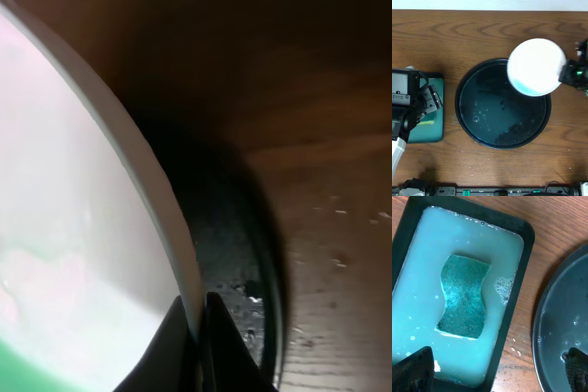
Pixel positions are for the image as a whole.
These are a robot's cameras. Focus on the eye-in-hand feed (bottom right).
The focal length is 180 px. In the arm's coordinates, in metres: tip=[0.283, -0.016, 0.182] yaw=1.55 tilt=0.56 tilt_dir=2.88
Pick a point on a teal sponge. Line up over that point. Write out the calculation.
Teal sponge: pixel (463, 296)
Spot straight below the gripper: (482, 327)
Error right in the picture ≈ -0.028 m
Error up in the picture ≈ 0.043 m
Picture right, in the arm's axes = (cos(yaw), sin(yaw)) = (cos(1.55), sin(1.55)) = (0.021, 1.000)
Picture up, in the arm's axes = (-sin(yaw), cos(yaw)) = (-1.000, 0.021)
Move = error right × picture right + error up × picture up = -0.028 × (0.021, 1.000) + 0.043 × (-1.000, 0.021) = (-0.044, -0.027) m
New position = tip + move = (0.283, -0.016) + (-0.044, -0.027) = (0.239, -0.043) m
Distance to move = √((-0.044)² + (-0.027)²) = 0.052 m
Lined up to begin with (within 0.02 m)? 0.052 ≥ 0.02, so no
